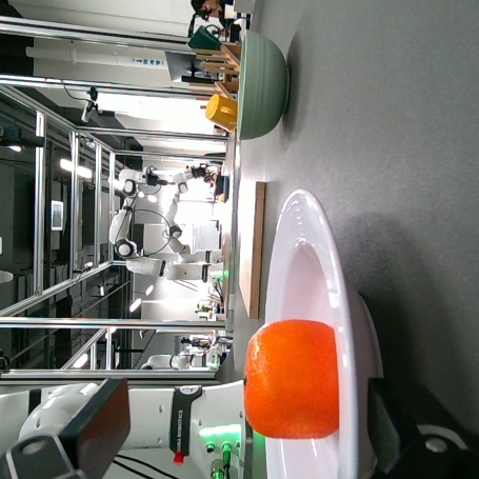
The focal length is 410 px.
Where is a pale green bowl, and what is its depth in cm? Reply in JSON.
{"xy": [263, 71], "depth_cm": 46.1}
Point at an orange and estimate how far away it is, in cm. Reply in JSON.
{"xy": [292, 364], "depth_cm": 20.1}
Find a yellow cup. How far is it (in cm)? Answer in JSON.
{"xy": [221, 107], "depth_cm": 94.4}
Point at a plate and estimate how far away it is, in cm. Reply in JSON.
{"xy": [308, 288], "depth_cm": 28.1}
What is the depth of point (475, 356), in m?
0.128
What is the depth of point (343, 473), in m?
0.134
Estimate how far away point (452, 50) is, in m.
0.149
